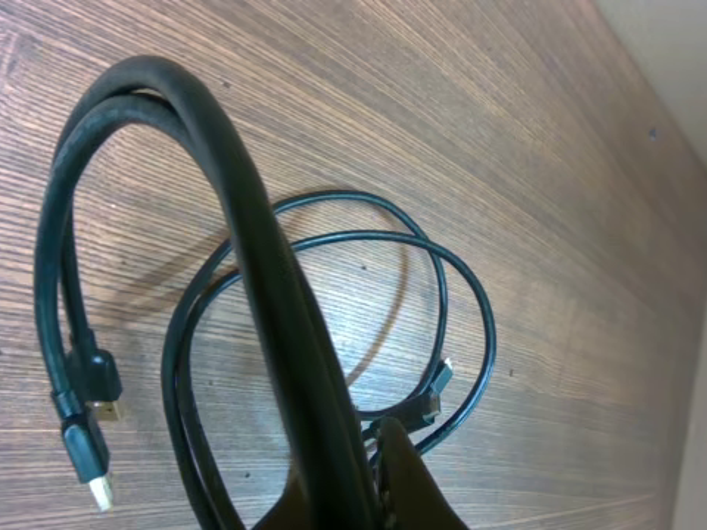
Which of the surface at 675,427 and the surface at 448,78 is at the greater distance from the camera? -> the surface at 675,427
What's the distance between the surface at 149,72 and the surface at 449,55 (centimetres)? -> 29.5 centimetres or so.
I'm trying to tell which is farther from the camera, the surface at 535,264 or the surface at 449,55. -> The surface at 535,264 is the more distant one.
